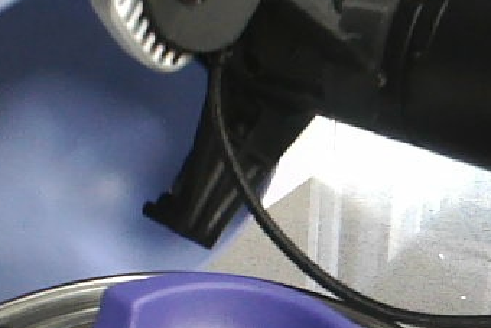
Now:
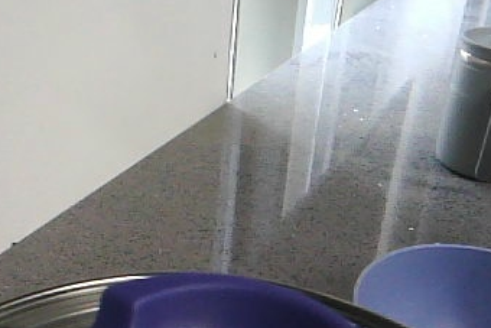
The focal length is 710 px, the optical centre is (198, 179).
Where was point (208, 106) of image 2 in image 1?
[297, 181]
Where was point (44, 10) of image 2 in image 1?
hidden
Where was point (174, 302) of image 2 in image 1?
moved
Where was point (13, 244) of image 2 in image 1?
hidden
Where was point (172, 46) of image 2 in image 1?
hidden
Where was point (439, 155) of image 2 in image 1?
out of view
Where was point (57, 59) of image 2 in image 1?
hidden
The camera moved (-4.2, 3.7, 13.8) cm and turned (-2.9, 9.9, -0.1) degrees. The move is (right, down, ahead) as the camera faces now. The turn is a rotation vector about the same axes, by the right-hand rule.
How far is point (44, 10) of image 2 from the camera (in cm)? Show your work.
Same point in image 1: hidden, so can't triangulate
Depth ≈ 48.5 cm
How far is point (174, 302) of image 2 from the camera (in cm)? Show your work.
Same point in image 1: it moved, so can't triangulate
Depth ≈ 10.5 cm
